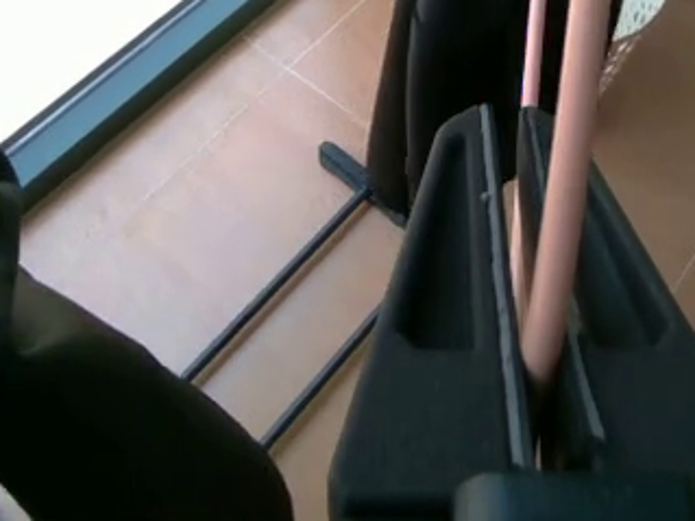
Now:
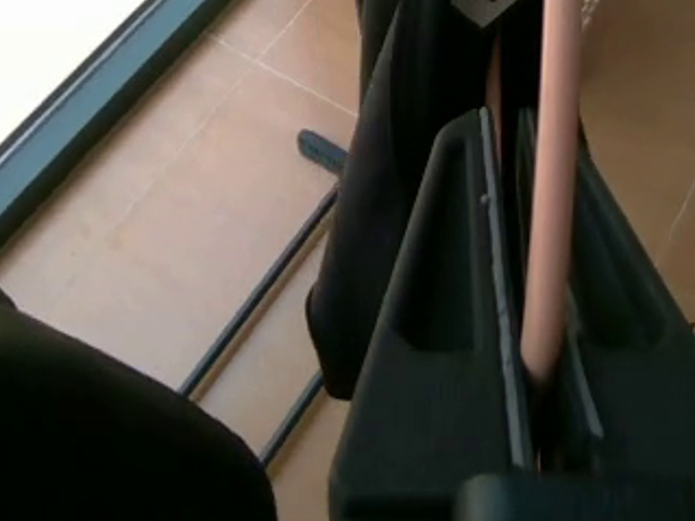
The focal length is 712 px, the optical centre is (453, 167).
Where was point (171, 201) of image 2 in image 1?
[188, 195]
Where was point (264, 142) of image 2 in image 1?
[286, 148]
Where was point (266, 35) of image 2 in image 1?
[301, 44]
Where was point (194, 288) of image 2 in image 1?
[201, 284]
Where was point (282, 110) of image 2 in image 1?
[307, 118]
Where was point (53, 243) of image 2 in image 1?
[69, 222]
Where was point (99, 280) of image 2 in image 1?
[109, 264]
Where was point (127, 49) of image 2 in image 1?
[165, 41]
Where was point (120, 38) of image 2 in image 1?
[160, 29]
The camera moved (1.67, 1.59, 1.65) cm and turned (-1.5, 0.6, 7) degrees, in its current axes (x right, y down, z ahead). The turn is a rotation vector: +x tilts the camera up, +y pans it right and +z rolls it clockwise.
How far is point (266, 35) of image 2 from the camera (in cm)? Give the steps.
In image 1: (301, 44)
Lens distortion: small
With the camera's turn undone = (301, 44) rotated by (1.5, -0.6, -7) degrees = (277, 45)
Shift in x = 277 - 266 = 11 px
Pixels from centre = 277 - 453 = -176 px
Depth = (focal length * move right - pixels from centre * move ahead) / shift = (712 * 1.67 - (-176) * 1.65) / 11 = (1189.04 - (-290.4)) / 11 = 1479.44 / 11 = 134.5 cm
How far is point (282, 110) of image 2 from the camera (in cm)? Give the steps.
In image 1: (307, 118)
Lens distortion: small
With the camera's turn undone = (307, 118) rotated by (1.5, -0.6, -7) degrees = (293, 118)
Shift in x = 293 - 282 = 11 px
Pixels from centre = 293 - 453 = -160 px
Depth = (focal length * move right - pixels from centre * move ahead) / shift = (712 * 1.67 - (-160) * 1.65) / 11 = (1189.04 - (-264)) / 11 = 1453.04 / 11 = 132.1 cm
